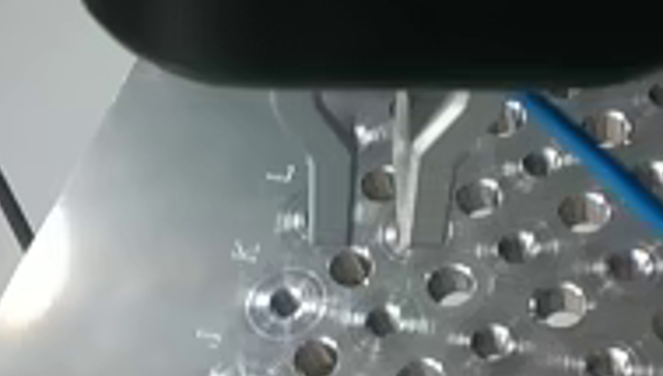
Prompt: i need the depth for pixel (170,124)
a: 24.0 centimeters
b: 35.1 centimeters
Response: a

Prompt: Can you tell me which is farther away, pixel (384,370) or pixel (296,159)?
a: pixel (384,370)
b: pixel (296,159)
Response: b

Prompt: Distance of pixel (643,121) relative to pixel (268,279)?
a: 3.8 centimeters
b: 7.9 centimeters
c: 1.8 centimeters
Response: b

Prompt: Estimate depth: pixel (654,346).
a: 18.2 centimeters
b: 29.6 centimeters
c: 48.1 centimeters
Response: a

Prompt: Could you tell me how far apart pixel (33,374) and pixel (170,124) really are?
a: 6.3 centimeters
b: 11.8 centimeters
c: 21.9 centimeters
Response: a

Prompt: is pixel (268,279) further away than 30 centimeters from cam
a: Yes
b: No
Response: b

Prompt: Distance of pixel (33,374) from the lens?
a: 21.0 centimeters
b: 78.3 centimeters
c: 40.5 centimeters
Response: a

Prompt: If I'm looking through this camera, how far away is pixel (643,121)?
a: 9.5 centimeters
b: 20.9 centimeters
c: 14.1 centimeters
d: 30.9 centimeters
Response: b

